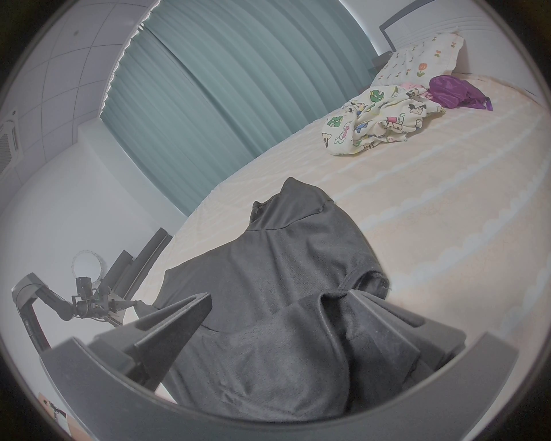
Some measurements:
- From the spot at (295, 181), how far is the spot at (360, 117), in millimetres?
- It's about 207 millimetres.
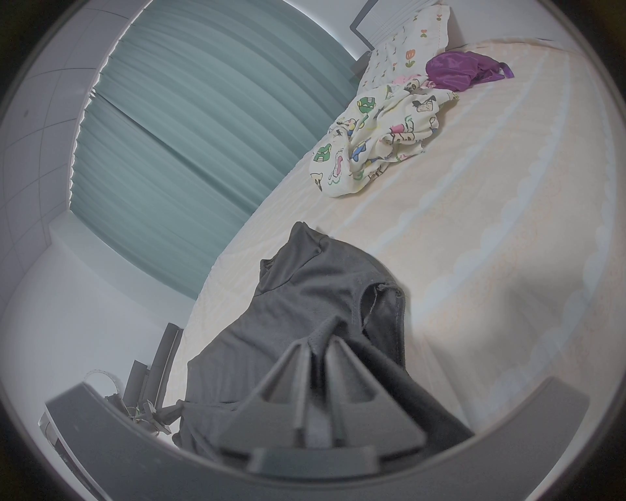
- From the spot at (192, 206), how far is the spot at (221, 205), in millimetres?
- It's about 309 millimetres.
